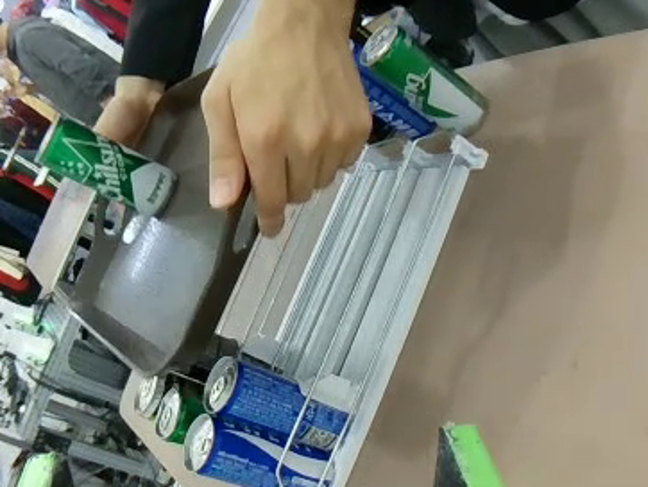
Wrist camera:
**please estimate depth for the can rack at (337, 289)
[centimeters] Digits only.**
71.2

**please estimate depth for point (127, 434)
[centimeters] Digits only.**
305.6

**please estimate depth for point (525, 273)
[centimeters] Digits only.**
51.3

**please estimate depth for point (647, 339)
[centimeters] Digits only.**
39.6

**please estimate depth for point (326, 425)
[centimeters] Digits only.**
57.3

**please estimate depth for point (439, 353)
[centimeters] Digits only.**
55.3

